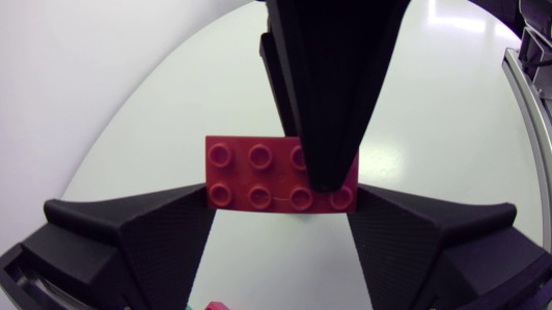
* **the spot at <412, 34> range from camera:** 34.4 cm
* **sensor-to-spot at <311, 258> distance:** 20.6 cm
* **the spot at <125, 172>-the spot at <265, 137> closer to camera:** the spot at <265, 137>
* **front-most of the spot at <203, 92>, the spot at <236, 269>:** the spot at <236, 269>
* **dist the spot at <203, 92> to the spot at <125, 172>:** 22.0 cm
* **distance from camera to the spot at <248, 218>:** 25.2 cm
